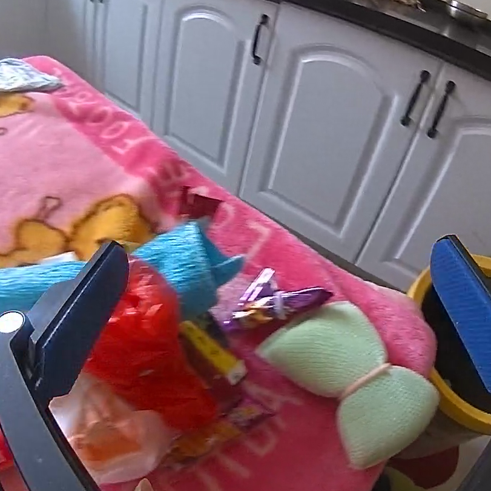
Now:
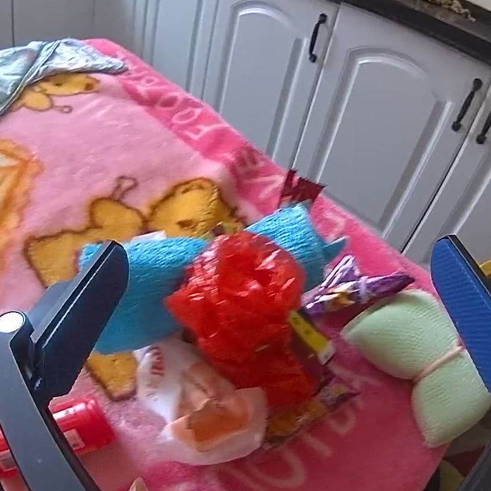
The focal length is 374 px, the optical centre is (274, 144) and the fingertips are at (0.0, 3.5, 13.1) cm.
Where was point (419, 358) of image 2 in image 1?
[339, 377]
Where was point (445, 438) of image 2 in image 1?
[374, 460]
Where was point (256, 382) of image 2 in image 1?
[149, 405]
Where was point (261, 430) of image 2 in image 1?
[155, 453]
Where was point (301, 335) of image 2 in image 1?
[206, 355]
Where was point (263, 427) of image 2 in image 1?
[160, 449]
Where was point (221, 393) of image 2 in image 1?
[117, 415]
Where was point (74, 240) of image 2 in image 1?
[1, 262]
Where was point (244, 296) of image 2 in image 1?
[115, 322]
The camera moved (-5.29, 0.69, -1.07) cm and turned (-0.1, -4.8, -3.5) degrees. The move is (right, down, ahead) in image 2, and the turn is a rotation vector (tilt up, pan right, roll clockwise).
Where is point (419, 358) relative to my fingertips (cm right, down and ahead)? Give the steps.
In image 1: (339, 377)
Lens distortion: too large to triangulate
Estimated depth ≈ 22.5 cm
Right of the camera ≈ 10.5 cm
Down from the camera ≈ 15.6 cm
From the fingertips = (right, down, depth) − fingertips = (10.5, 15.6, 22.5) − (0.0, 3.5, 13.1) = (10.5, 12.1, 9.4) cm
Between the fingers? no
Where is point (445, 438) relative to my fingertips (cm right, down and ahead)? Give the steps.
In image 1: (374, 460)
Lens distortion: too large to triangulate
Estimated depth ≈ 18.0 cm
Right of the camera ≈ 12.1 cm
Down from the camera ≈ 20.7 cm
From the fingertips = (right, down, depth) − fingertips = (12.1, 20.7, 18.0) − (0.0, 3.5, 13.1) = (12.1, 17.2, 4.9) cm
Between the fingers? no
